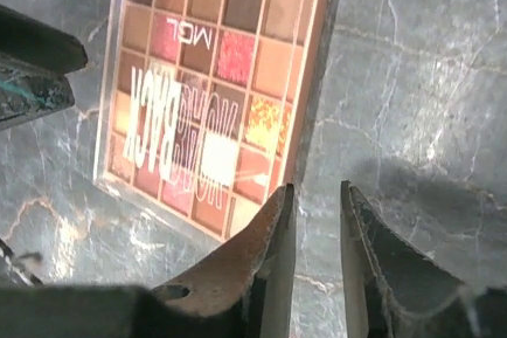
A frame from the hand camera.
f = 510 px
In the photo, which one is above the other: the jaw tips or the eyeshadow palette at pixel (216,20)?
the eyeshadow palette at pixel (216,20)
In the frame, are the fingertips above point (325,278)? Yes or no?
yes
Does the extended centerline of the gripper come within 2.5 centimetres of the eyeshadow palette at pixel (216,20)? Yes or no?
no
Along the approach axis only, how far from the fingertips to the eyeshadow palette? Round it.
roughly 7 centimetres
